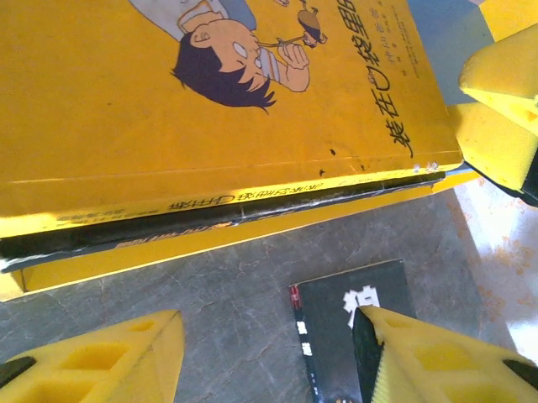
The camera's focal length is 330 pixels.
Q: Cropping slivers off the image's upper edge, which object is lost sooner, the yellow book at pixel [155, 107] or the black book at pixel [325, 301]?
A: the yellow book
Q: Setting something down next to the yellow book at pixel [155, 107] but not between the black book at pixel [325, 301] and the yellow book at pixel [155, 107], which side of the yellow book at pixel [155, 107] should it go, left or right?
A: left
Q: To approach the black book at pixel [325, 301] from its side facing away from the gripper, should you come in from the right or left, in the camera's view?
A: right
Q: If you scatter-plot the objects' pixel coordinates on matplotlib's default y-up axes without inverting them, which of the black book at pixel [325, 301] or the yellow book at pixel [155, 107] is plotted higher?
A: the black book
